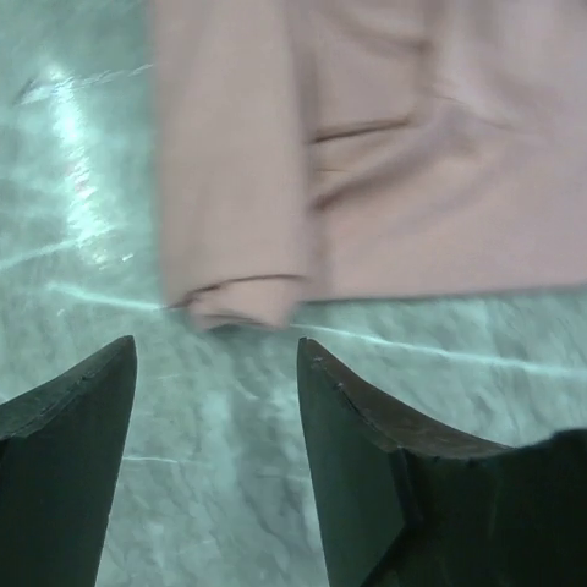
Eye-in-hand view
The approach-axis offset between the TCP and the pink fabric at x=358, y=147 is 12.0 cm.
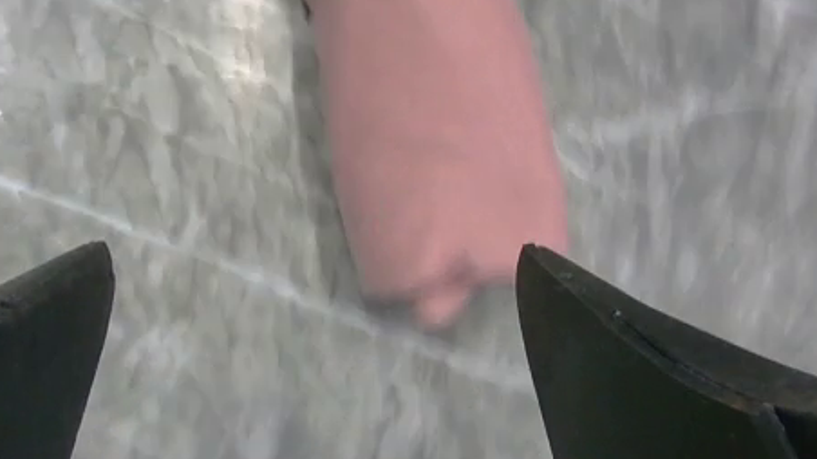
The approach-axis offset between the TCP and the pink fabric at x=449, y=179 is 7.9 cm.
